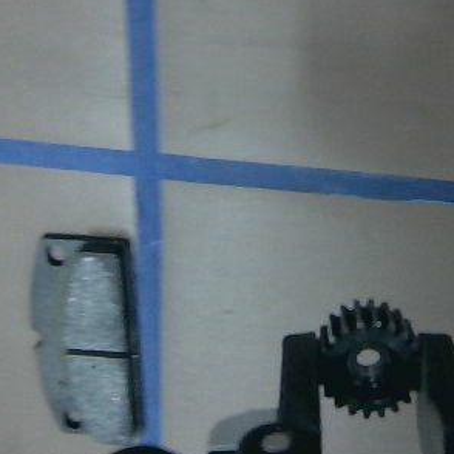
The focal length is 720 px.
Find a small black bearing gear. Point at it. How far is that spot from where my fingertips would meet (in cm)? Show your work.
Where the fingertips would meet: pixel (367, 378), depth ≈ 16.0 cm
Small black bearing gear: pixel (371, 365), depth ≈ 15.5 cm
Ahead = object depth - fingertip depth = 15.5 - 16.0 = -0.5 cm
Right of the fingertips ≈ 0.1 cm
Down from the fingertips ≈ -0.5 cm
Straight-line distance = √(ahead² + right² + down²) = √((-0.5)² + 0.1² + (-0.5)²) = 0.7 cm
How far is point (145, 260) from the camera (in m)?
0.28
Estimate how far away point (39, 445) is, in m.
0.30
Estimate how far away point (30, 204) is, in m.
0.27
